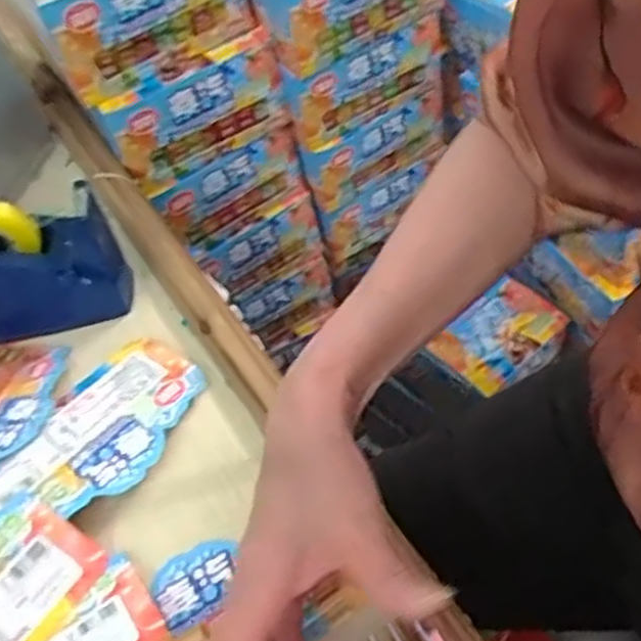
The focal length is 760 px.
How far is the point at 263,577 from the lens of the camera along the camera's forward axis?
1.032 feet

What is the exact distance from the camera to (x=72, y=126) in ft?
2.205

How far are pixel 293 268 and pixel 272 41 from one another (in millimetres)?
258

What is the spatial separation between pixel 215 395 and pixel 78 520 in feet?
0.349

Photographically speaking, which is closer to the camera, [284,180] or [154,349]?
[154,349]

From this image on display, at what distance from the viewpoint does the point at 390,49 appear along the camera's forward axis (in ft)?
2.176

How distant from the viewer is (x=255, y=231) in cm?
74.9

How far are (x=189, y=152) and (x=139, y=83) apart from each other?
0.245 feet

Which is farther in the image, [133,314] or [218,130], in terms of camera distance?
[218,130]

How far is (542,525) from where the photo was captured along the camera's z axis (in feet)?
1.682

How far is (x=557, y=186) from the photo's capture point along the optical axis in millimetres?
351

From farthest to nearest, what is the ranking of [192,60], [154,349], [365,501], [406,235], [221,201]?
[221,201] > [192,60] > [154,349] > [406,235] > [365,501]

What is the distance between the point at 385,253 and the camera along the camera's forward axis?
0.378 m

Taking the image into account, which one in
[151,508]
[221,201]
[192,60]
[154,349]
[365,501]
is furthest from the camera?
[221,201]

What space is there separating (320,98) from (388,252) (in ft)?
1.074

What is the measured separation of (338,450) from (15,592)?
0.190m

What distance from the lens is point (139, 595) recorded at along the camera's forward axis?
39.9cm

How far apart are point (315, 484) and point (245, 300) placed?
0.485 meters

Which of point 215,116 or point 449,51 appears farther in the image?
point 449,51

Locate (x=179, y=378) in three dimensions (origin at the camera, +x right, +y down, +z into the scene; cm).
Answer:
(-8.7, 3.6, 48.3)

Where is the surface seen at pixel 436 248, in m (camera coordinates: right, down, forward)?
(0.057, -0.036, 0.371)

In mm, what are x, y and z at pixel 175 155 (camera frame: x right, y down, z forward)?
(-121, -139, 646)

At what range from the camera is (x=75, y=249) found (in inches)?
20.02
